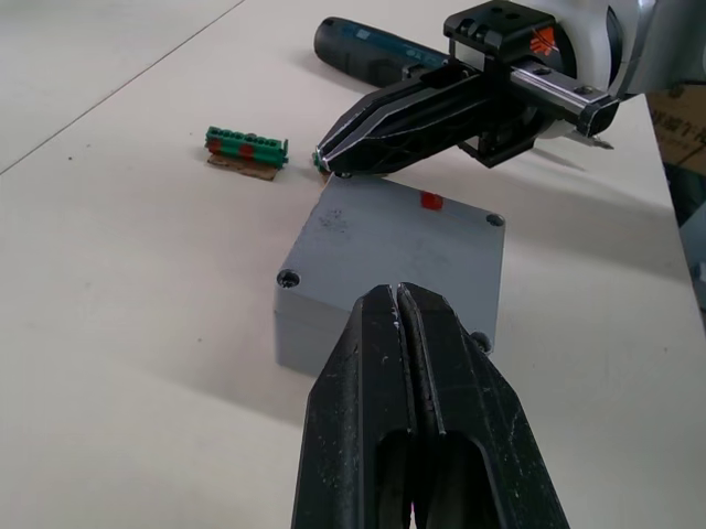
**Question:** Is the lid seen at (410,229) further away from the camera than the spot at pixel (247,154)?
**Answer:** no

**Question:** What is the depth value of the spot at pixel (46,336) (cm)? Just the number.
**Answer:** 18.3

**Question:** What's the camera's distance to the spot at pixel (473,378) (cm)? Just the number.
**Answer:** 6.5

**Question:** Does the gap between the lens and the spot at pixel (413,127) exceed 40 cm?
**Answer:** no

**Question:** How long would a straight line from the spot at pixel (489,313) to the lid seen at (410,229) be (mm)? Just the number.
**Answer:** 45

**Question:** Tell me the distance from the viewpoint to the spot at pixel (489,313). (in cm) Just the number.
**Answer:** 15.4

